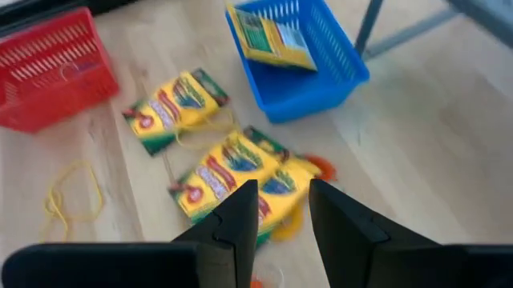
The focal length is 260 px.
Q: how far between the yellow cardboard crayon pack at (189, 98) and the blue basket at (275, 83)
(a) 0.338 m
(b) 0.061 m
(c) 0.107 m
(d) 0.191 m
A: (c) 0.107 m
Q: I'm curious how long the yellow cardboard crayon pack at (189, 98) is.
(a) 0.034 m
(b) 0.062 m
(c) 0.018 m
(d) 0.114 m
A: (d) 0.114 m
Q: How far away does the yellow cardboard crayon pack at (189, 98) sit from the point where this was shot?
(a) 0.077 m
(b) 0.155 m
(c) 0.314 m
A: (c) 0.314 m
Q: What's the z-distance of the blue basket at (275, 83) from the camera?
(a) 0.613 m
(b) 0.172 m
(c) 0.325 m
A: (c) 0.325 m
